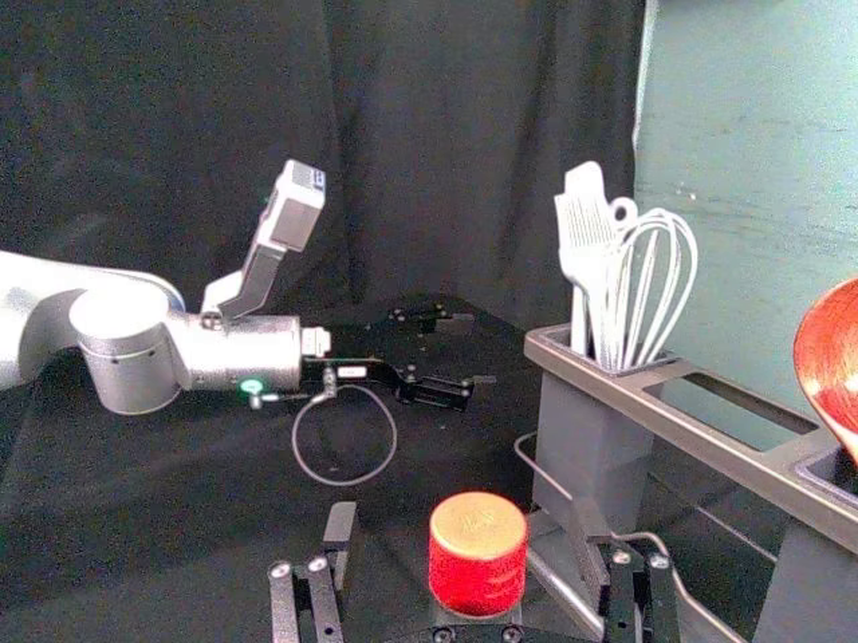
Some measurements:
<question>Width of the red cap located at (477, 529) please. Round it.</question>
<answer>3 centimeters</answer>
